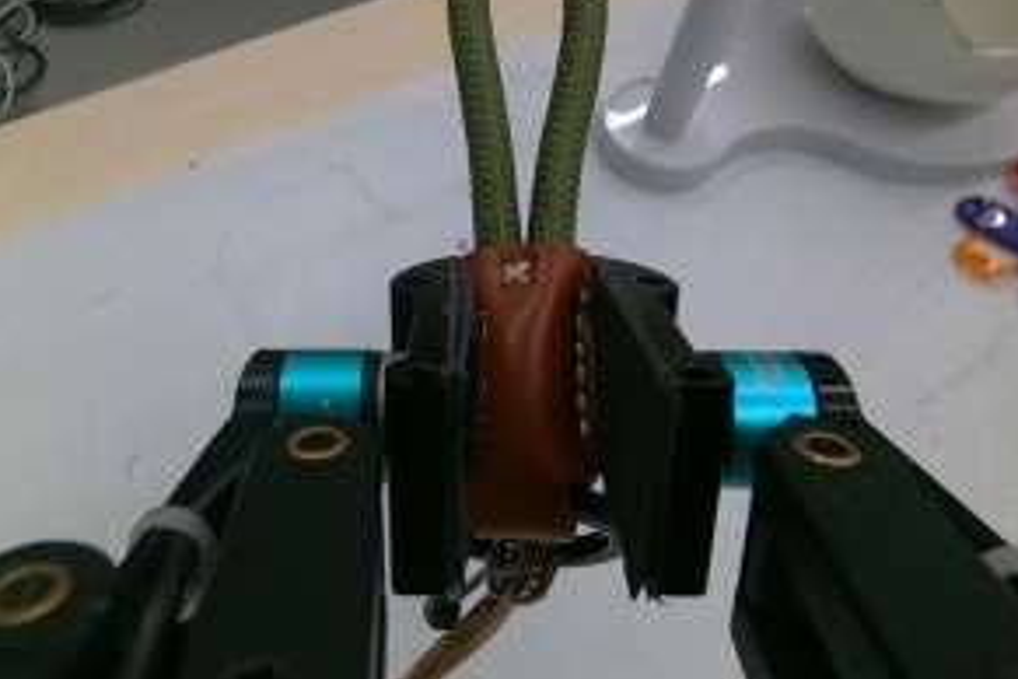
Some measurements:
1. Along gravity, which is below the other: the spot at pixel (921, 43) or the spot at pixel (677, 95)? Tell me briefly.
The one that's lower is the spot at pixel (677, 95).
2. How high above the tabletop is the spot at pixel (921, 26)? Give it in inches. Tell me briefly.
Measured up from the tabletop, the spot at pixel (921, 26) is at 2.7 inches.
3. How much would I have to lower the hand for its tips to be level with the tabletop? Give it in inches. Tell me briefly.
To bring its tips level with the tabletop, the hand must descend 6.5 inches.
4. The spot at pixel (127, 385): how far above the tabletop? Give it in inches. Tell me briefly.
Relative to the tabletop, the height of the spot at pixel (127, 385) is 0.0 inches.
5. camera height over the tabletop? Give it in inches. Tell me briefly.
The lens's height over the tabletop is 10.4 inches.
